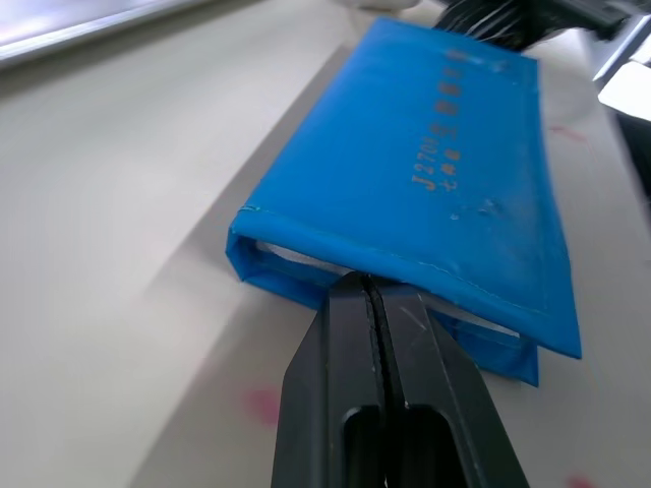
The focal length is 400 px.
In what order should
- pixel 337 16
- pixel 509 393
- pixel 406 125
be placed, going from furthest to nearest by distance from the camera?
pixel 337 16, pixel 406 125, pixel 509 393

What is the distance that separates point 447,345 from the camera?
0.231ft

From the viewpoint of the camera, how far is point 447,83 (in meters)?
0.16

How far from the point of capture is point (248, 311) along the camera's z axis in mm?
105

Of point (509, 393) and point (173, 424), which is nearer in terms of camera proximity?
point (173, 424)

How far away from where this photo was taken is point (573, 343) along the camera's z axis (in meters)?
0.09

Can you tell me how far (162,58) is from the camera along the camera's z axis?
0.17 metres

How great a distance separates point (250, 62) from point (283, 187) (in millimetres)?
117

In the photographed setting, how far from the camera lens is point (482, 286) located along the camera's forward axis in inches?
3.47

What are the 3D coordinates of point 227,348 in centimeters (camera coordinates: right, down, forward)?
(-2.4, 2.6, 9.8)

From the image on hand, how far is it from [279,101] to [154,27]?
7.1 cm

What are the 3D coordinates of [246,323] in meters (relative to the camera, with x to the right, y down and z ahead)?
(-0.020, 0.020, 0.102)

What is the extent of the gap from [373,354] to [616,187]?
0.668 feet

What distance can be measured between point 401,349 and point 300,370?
0.02m

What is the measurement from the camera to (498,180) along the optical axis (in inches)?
4.72

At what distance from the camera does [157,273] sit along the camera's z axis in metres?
0.10

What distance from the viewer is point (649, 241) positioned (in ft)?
0.58

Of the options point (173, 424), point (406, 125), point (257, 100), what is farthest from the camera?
point (257, 100)

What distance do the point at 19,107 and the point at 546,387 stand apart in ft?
0.61

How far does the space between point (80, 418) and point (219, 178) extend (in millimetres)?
78

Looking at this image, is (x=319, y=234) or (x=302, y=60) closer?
(x=319, y=234)

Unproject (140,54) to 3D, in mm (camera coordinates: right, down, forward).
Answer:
(-78, -80, 167)

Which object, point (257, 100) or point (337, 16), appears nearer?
point (257, 100)
